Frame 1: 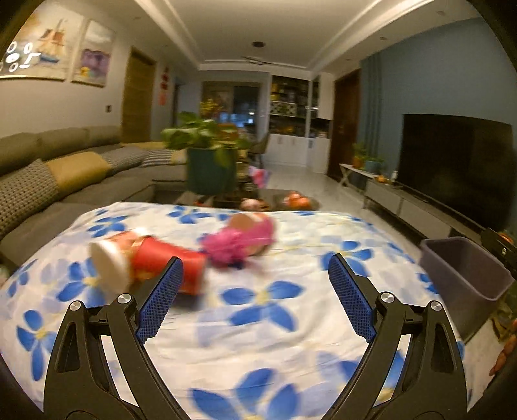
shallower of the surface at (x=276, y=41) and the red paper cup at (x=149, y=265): The red paper cup at (x=149, y=265).
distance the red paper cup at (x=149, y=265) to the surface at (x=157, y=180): 1472 mm.
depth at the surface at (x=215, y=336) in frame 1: 167 mm.
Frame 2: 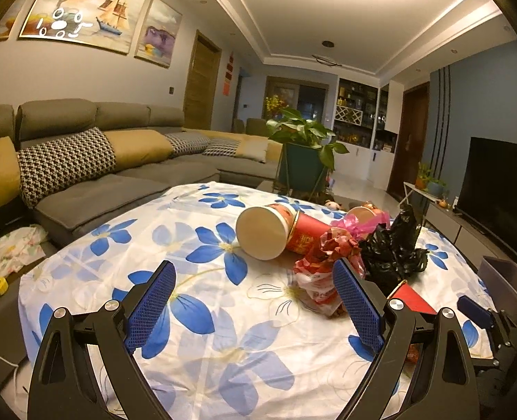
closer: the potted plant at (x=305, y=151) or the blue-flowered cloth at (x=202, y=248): The blue-flowered cloth.
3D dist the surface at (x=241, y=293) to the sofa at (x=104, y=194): 844 mm.
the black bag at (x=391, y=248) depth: 252 mm.
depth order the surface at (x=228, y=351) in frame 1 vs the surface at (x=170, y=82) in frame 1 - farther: The surface at (x=170, y=82) in frame 1.
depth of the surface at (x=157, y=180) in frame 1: 1452 mm.
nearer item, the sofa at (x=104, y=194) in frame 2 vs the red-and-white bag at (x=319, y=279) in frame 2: The red-and-white bag.
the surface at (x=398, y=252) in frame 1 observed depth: 305 mm.
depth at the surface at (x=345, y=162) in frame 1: 3542 mm.
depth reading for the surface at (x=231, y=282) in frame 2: 229 mm.
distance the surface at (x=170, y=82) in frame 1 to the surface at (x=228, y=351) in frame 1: 4621 mm.
